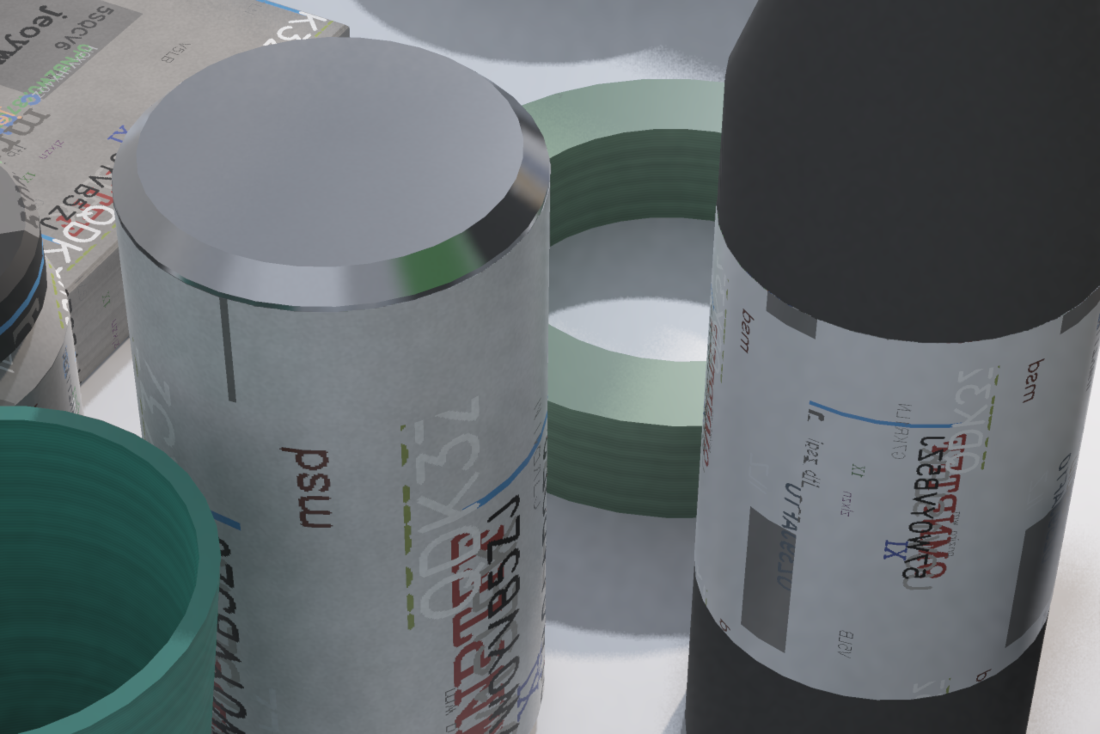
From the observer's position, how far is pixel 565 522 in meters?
0.517

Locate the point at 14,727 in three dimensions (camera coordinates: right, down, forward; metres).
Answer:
(-0.086, 0.058, 0.431)

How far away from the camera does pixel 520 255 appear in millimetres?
396

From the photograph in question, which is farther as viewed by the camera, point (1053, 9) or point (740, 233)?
point (740, 233)

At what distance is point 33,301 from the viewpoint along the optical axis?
0.432 metres

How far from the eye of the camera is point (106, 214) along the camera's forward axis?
547 millimetres

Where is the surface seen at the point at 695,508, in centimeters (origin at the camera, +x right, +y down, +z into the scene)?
(2.8, 2.7, 51.6)

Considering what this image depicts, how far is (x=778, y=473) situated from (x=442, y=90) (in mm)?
78

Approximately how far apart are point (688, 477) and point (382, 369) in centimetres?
13.3

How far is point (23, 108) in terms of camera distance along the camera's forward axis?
0.575 metres

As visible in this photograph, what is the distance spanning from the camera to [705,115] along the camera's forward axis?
57.7 centimetres

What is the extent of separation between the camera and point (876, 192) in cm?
36.6

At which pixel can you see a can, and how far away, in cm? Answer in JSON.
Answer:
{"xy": [351, 378], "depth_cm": 39.0}

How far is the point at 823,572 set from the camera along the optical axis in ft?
1.359

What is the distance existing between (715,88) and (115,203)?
0.706 feet

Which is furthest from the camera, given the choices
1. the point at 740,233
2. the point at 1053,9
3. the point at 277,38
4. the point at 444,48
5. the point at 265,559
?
the point at 444,48

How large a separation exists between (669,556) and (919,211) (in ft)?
0.517

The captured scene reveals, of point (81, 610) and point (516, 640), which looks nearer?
point (81, 610)
